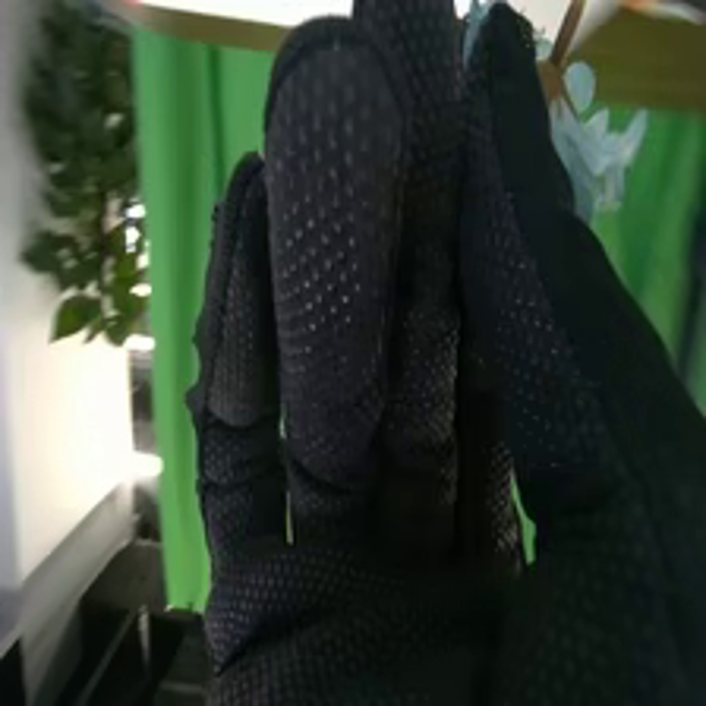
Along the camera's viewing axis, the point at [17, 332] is 235 cm out.
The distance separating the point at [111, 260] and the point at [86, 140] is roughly 50 cm.
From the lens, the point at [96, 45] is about 228 cm away.
